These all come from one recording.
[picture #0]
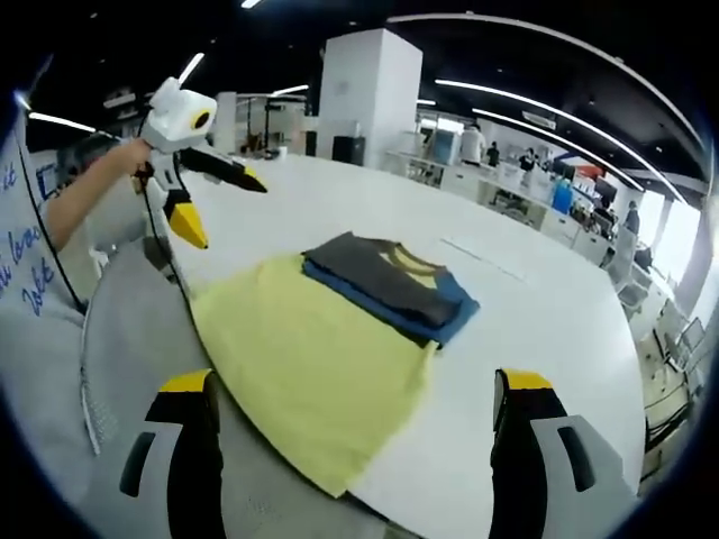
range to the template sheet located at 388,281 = 1.4ft
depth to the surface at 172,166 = 0.6ft
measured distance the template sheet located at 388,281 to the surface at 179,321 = 1.2ft
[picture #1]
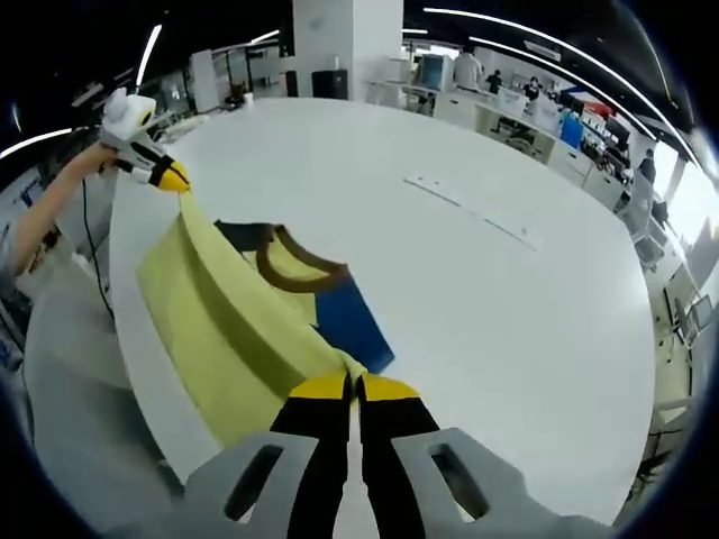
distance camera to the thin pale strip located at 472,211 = 1.3ft
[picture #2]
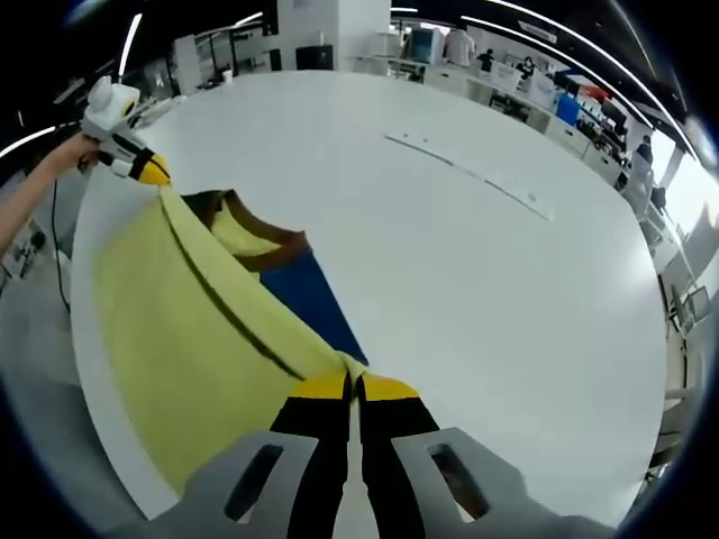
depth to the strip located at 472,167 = 1.0ft
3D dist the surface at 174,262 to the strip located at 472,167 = 1.3ft
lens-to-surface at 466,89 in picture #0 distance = 12.6ft
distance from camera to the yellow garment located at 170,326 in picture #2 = 0.5ft
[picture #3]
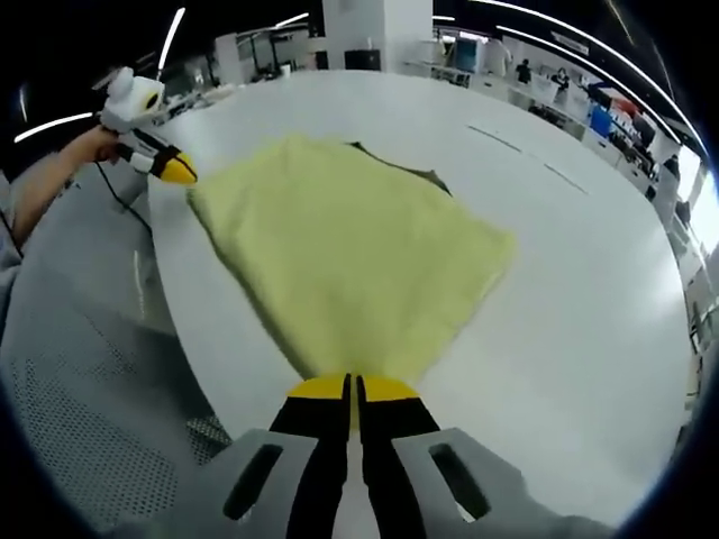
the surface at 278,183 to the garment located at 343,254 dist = 0.5ft
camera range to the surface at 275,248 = 0.7ft
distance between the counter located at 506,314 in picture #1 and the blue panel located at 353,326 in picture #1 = 0.6ft
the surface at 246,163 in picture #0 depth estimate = 4.5ft
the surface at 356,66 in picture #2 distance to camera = 6.4ft
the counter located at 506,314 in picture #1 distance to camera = 0.8ft
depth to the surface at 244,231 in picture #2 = 0.7ft
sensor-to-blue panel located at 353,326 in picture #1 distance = 0.8ft
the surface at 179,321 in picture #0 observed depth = 1.0ft
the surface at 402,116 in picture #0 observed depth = 9.0ft
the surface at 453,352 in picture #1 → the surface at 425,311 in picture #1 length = 0.2ft
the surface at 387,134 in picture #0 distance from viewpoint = 9.0ft
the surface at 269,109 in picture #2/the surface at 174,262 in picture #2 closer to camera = the surface at 174,262 in picture #2
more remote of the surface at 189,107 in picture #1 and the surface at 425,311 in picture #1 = the surface at 189,107 in picture #1
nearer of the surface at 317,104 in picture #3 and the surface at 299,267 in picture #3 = the surface at 299,267 in picture #3
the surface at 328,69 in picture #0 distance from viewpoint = 8.2ft
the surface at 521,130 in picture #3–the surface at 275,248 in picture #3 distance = 2.1ft
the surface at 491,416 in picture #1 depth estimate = 0.6ft
